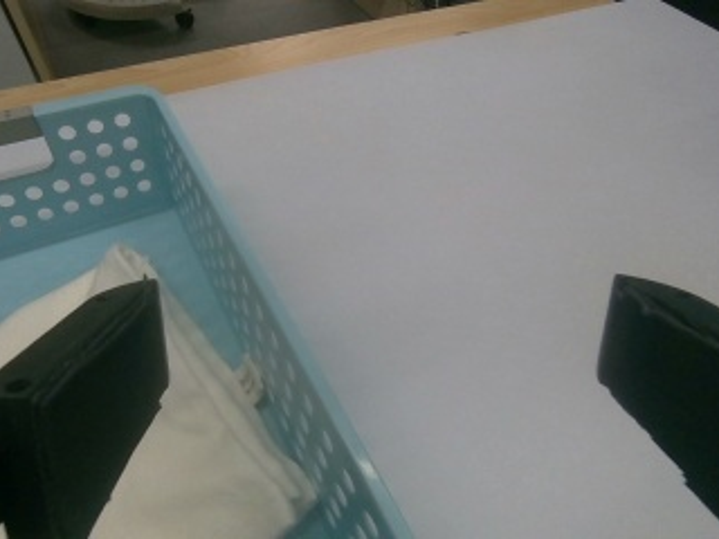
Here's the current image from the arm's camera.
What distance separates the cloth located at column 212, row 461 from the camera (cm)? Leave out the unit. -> 19.3
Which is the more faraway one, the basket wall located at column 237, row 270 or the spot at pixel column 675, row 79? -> spot at pixel column 675, row 79
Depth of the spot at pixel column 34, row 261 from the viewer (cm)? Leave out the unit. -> 28.1
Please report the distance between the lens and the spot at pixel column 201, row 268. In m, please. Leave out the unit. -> 0.290
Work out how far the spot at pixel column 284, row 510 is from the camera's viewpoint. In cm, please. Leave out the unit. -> 18.1
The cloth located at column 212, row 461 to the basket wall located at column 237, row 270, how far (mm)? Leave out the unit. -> 80
